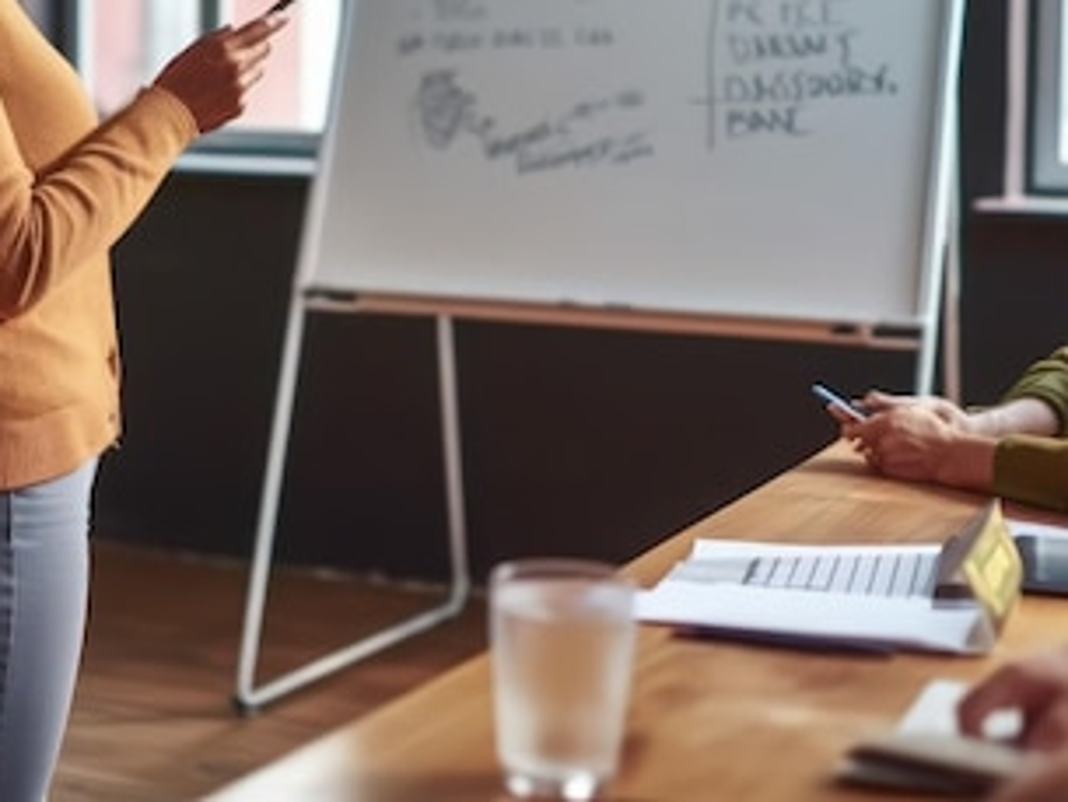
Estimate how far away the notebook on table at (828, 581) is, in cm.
147.3
